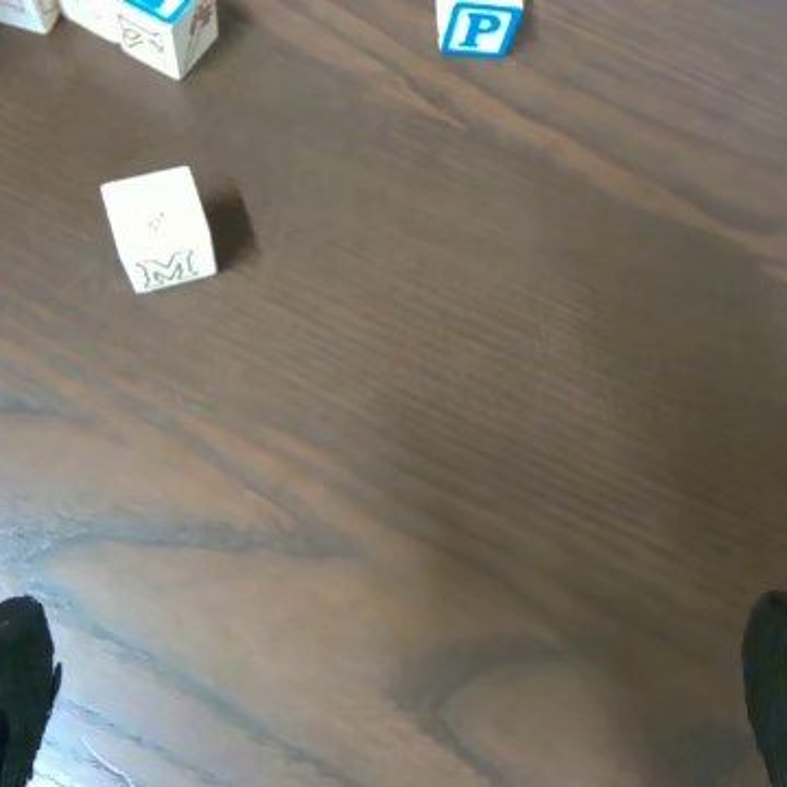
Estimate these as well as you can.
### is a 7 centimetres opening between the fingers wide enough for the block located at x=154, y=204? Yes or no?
yes

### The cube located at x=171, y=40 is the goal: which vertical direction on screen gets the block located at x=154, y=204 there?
up

